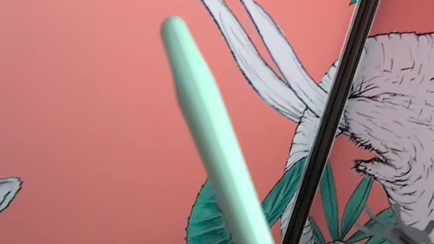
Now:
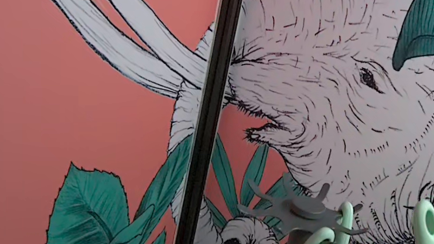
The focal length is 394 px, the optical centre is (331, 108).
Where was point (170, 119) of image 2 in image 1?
[290, 140]
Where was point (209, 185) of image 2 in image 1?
[315, 206]
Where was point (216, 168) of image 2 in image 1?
[323, 191]
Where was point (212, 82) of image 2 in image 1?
[329, 112]
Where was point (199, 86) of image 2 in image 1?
[318, 115]
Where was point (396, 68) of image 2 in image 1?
out of view
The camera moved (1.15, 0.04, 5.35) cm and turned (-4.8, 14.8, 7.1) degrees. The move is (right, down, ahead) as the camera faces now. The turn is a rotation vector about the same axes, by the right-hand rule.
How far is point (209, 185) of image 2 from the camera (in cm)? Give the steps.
Same point in image 1: (315, 206)
Lens distortion: small, but non-square pixels can throw off triangulation
Estimated depth ≈ 89.2 cm
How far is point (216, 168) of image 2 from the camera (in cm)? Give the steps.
Same point in image 1: (323, 191)
Lens distortion: small, but non-square pixels can throw off triangulation
Estimated depth ≈ 88.4 cm
